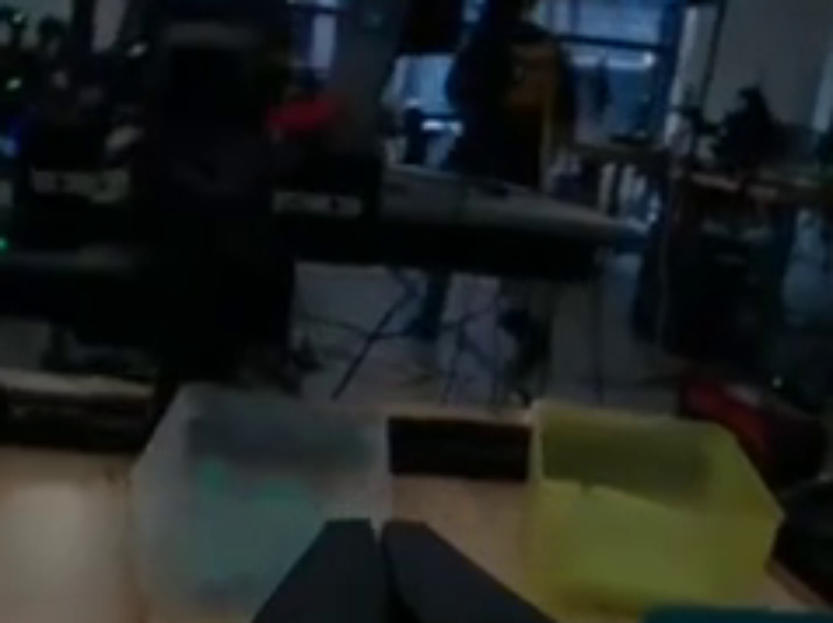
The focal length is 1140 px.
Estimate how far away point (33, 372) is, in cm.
92.3
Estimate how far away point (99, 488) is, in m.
0.703
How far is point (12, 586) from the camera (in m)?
0.564
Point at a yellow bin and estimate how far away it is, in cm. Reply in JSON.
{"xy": [652, 526], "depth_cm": 59.3}
